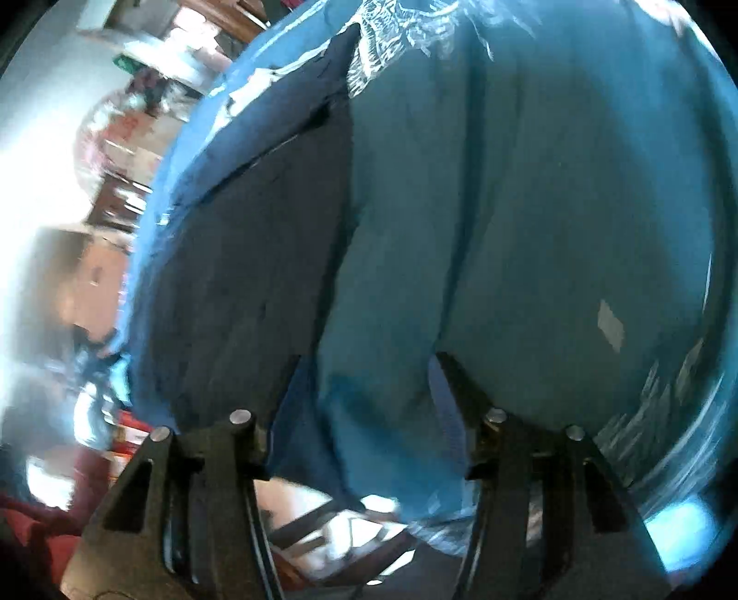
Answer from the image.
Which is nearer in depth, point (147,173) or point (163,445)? Measured from the camera, the closer of point (147,173) and point (163,445) is point (163,445).
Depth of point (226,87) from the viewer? In camera coordinates, point (226,87) has a depth of 58.9 cm.
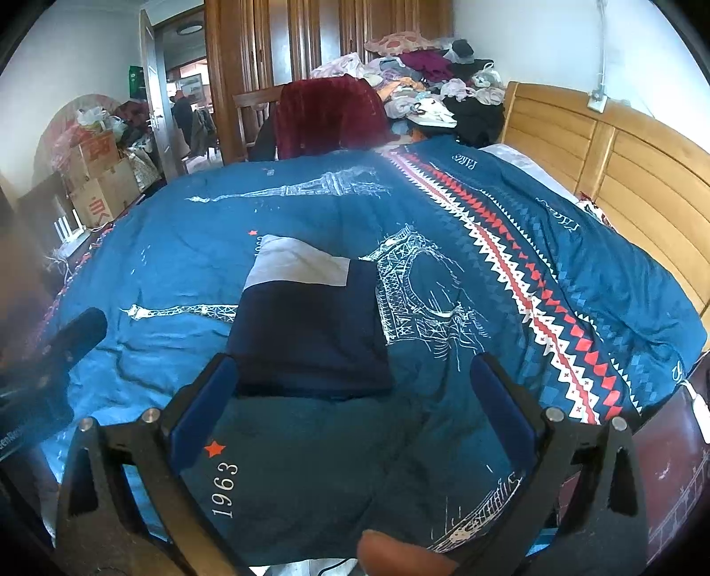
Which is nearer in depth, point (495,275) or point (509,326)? Measured from the camera, the closer of point (495,275) and point (509,326) is point (509,326).
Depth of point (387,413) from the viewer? In camera coordinates, point (387,413) has a depth of 33.8 cm.
